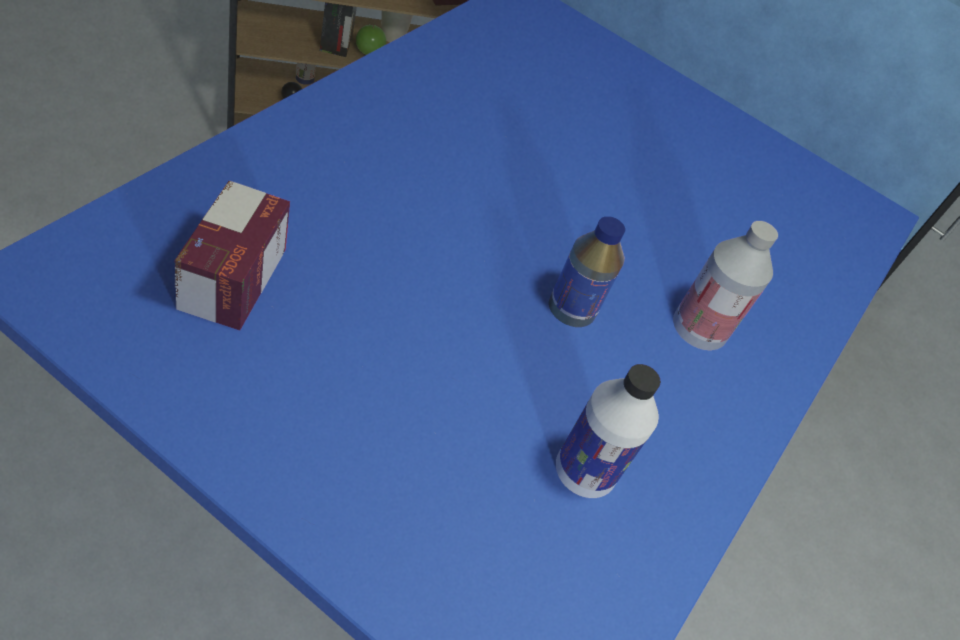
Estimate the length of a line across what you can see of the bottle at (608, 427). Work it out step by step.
Real span ≈ 6.2 cm
Edge pixels: (583, 410), (640, 448)
Span in pixels = √((640 − 583)² + (448 − 410)²) = 69 px
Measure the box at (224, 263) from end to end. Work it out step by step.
Real span ≈ 14.5 cm
Edge pixels: (196, 315), (264, 193)
Span in pixels = √((264 − 196)² + (315 − 193)²) = 140 px
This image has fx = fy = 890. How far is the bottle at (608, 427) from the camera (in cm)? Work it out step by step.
Distance = focal length × real span ÷ span in pixels = 890 × 6.2 ÷ 69 = 80.0 cm
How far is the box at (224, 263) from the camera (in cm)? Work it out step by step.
Distance = focal length × real span ÷ span in pixels = 890 × 14.5 ÷ 140 = 92.2 cm
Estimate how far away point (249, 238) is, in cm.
89.3
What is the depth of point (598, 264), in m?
0.951
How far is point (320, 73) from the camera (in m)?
2.397
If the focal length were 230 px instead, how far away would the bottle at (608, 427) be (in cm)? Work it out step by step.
Distance = focal length × real span ÷ span in pixels = 230 × 6.2 ÷ 69 = 20.7 cm
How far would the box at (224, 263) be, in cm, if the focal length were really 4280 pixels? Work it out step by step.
Distance = focal length × real span ÷ span in pixels = 4280 × 14.5 ÷ 140 = 443.3 cm
